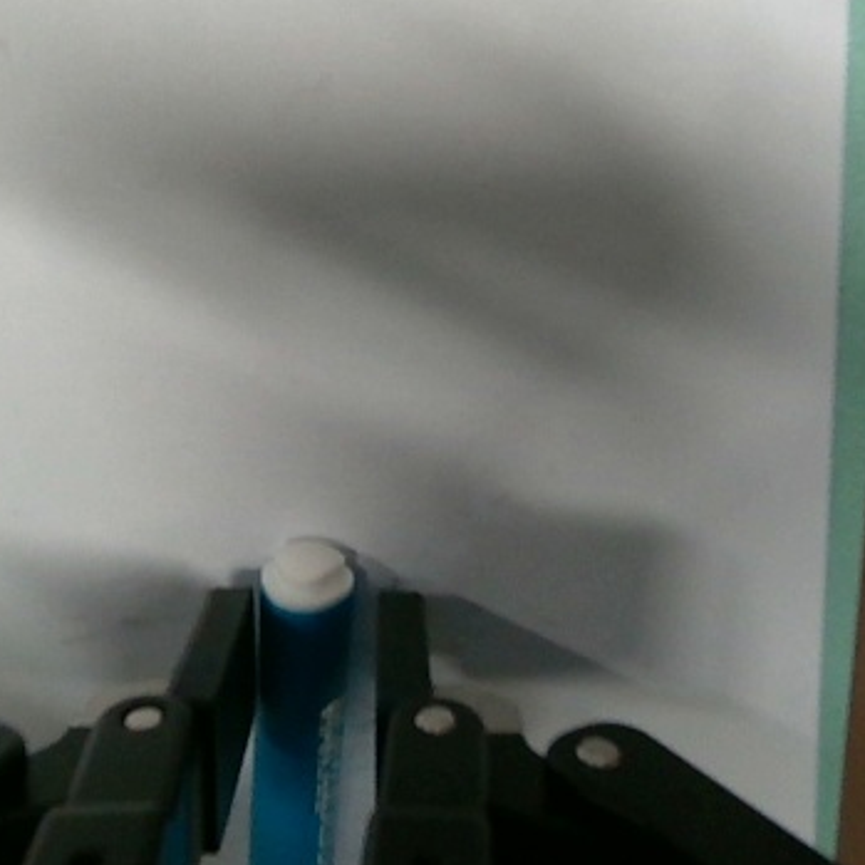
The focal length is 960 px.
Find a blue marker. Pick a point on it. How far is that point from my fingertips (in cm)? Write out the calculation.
Where the fingertips would meet: at (322, 653), depth ≈ 16.4 cm
Blue marker: at (311, 583), depth ≈ 15.1 cm
Forward = object depth − fingertip depth = 15.1 − 16.4 = -1.3 cm
Right of the fingertips ≈ -0.1 cm
Down from the fingertips ≈ -1.6 cm
Distance = √(forward² + right² + down²) = √((-1.3)² + (-0.1)² + (-1.6)²) = 2.1 cm
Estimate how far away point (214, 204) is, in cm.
15.1
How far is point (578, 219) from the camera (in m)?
0.14
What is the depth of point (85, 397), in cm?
16.1
